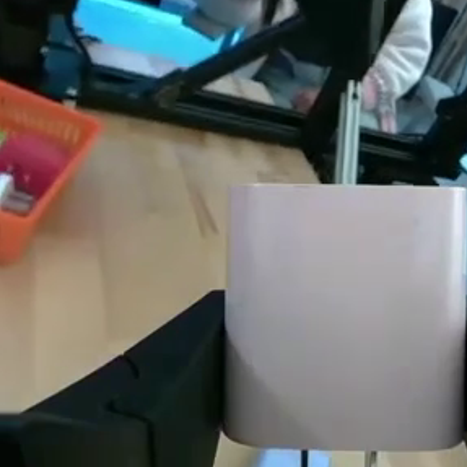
Q: 74 millimetres: is the pink charger block wider than that? Return a boolean.
A: false
Q: What's the depth to the pink charger block?
A: 88 millimetres
